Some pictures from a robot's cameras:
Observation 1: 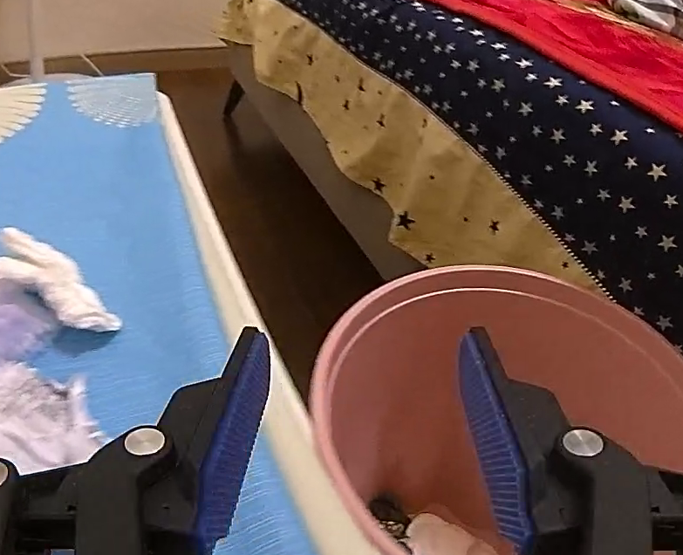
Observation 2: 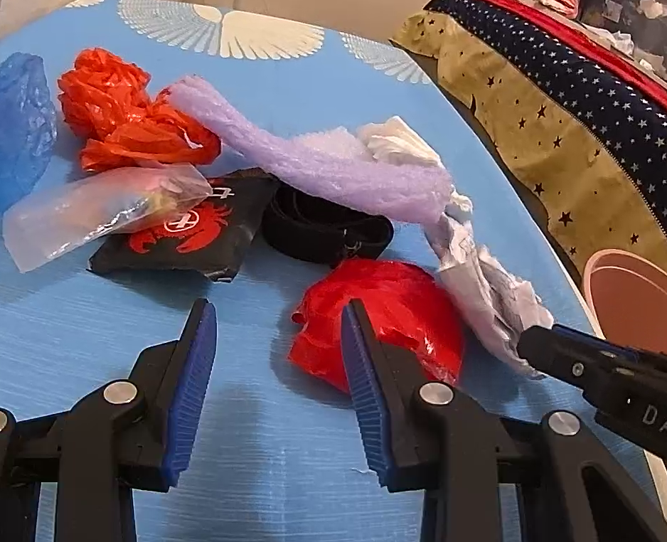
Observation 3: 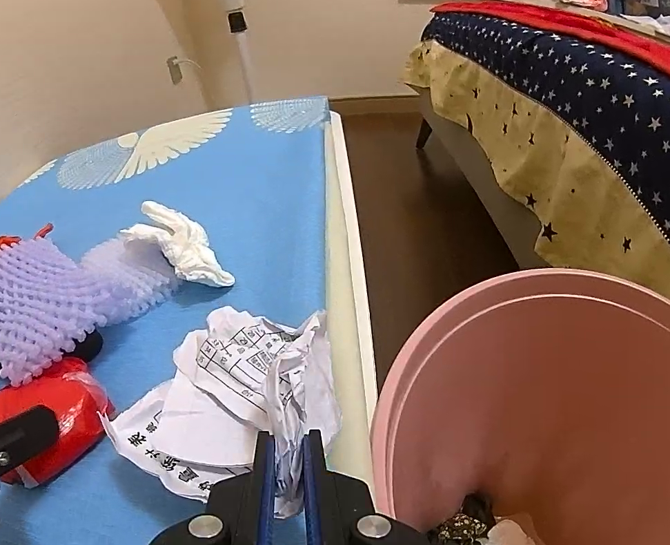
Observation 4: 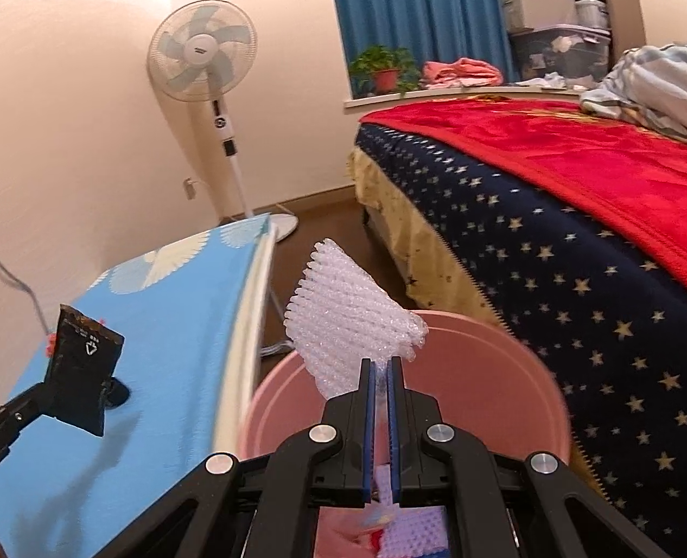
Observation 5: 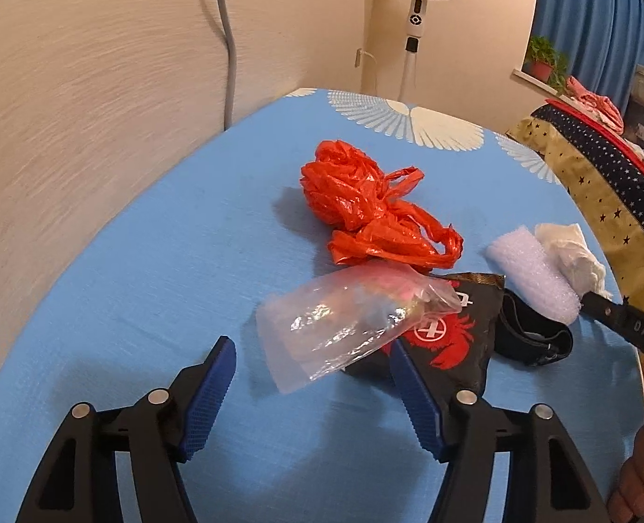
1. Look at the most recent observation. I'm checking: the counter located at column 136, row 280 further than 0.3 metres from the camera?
Nope
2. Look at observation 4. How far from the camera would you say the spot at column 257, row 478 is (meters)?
Roughly 0.067 metres from the viewpoint.
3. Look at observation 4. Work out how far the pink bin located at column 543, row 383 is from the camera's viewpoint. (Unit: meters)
The pink bin located at column 543, row 383 sits about 0.216 metres away.
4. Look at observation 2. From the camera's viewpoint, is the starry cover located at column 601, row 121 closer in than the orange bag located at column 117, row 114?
Nope
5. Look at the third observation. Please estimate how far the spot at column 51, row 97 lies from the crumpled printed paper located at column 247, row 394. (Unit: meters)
Around 0.735 metres.
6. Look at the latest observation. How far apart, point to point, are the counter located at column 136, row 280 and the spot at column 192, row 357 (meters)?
It's about 0.066 metres.
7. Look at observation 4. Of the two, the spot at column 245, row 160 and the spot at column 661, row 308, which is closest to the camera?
Going with the spot at column 661, row 308.
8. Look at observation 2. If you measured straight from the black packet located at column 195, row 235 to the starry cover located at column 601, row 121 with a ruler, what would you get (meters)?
0.562 metres or so.
